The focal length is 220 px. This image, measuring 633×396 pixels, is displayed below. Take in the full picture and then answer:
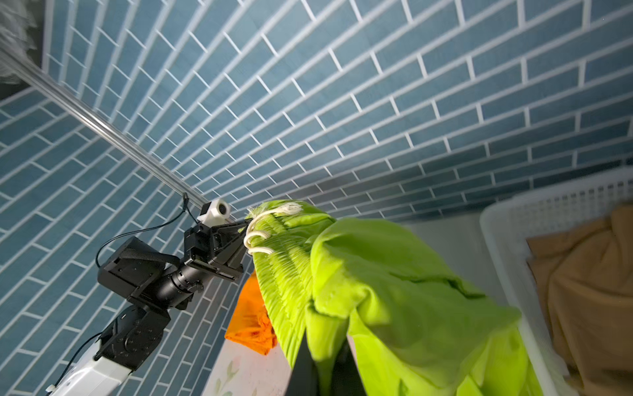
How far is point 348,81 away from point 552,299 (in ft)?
1.63

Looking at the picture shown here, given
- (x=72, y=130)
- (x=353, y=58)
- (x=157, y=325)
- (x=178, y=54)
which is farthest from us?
(x=72, y=130)

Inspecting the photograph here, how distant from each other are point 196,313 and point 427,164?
0.88m

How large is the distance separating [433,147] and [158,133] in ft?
2.44

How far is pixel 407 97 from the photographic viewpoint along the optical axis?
1.356 feet

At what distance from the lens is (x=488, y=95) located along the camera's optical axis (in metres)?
0.37

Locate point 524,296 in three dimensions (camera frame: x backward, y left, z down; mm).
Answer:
(-396, -362, 153)

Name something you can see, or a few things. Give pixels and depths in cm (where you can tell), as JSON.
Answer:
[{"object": "orange shorts", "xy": [250, 318], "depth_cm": 72.5}, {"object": "lime green cloth", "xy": [394, 274]}, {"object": "white perforated basket", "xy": [507, 247], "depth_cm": 45.7}, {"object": "tan shorts", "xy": [589, 274]}]

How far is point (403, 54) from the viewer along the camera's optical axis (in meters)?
0.36

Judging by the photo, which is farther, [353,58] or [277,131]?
[277,131]

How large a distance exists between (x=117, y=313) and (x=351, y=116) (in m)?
0.82

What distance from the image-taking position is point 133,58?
48.4cm

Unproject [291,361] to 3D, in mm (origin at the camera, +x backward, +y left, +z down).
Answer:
(-112, 15, 74)

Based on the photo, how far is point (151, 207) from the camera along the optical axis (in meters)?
0.76

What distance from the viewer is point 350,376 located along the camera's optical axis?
2.60 inches

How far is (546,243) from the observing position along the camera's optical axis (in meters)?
0.41

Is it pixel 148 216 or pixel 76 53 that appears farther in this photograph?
pixel 148 216

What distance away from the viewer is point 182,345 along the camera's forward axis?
29.38 inches
